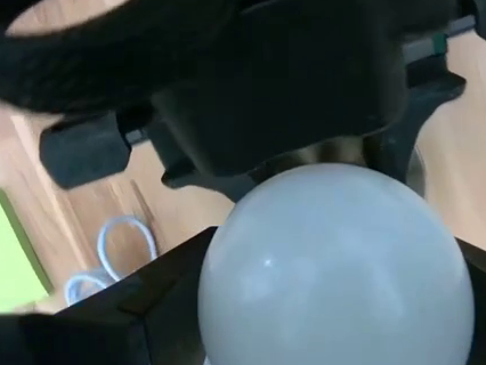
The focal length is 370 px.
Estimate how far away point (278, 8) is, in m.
0.06
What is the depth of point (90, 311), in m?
0.06
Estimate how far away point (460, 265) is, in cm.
7.6
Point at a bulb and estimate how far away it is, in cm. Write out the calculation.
Position in the image: (338, 298)
Endpoints: (202, 272), (467, 272)
Size in pixels = 467 − 202 = 265 px
Physical size ≈ 5.5 cm
Distance from the camera = focal length × physical size / size in pixels = 370 × 5.5 / 265 = 7.7 cm
